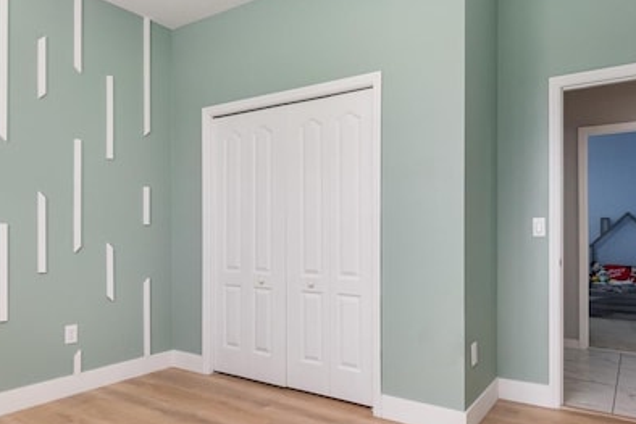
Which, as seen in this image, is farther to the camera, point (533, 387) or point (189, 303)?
point (189, 303)

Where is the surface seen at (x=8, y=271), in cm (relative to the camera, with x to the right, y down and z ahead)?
(-190, 38, 303)

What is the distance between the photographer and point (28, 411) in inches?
118

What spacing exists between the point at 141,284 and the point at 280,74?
1.95m

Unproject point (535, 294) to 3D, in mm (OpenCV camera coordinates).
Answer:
(1423, 538, 2876)

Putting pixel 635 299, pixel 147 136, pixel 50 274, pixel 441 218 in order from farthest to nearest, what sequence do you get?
pixel 635 299 > pixel 147 136 > pixel 50 274 > pixel 441 218

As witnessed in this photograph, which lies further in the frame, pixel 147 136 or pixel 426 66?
pixel 147 136

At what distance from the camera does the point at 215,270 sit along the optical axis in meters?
3.73

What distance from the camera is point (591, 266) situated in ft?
22.6

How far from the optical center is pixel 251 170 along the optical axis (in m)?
3.54

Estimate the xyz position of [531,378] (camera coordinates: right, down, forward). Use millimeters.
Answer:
(1399, 1084, 2857)

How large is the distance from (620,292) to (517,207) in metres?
4.02

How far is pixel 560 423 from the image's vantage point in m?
2.54

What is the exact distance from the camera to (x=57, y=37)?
3.31 metres

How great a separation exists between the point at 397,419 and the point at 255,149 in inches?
83.2

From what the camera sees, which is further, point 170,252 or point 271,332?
point 170,252

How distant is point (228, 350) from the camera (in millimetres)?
3613

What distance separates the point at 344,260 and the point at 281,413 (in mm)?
1024

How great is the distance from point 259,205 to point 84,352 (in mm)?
1591

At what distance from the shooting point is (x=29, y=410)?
3.01 metres

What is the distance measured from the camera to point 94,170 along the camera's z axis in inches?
137

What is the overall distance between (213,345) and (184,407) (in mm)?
727

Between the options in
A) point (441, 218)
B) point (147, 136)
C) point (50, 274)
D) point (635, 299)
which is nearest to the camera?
point (441, 218)
